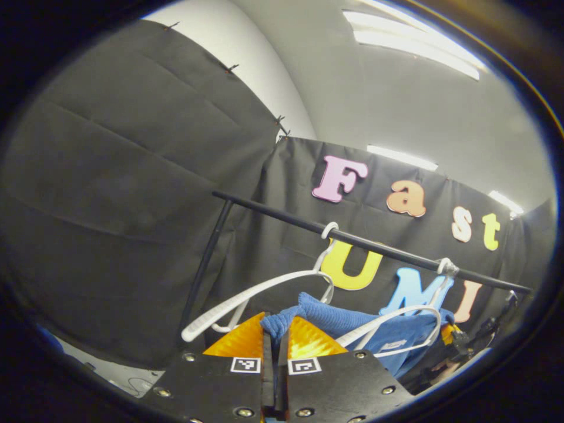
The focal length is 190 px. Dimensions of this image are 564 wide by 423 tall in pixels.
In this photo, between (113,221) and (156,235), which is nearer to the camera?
(113,221)

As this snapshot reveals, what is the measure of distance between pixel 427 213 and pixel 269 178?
99.5 centimetres

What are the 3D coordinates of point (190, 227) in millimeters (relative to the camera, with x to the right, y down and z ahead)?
(-427, 85, 802)

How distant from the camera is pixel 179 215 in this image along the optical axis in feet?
2.42

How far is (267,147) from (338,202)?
0.63 meters

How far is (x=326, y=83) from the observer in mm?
1761

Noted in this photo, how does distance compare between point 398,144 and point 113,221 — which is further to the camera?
point 398,144

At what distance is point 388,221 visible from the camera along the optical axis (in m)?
0.93

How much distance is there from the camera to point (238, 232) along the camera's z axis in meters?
1.01

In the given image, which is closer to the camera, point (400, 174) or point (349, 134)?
point (400, 174)

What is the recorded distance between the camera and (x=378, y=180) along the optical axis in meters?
1.04

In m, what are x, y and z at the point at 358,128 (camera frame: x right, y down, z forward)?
(1.216, -1.471, 2.494)

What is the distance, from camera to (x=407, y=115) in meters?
1.68

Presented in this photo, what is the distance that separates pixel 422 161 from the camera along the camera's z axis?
240.0 cm

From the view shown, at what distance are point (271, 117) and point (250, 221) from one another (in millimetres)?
851

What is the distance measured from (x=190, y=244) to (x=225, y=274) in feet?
0.87

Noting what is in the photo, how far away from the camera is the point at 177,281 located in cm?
74.7
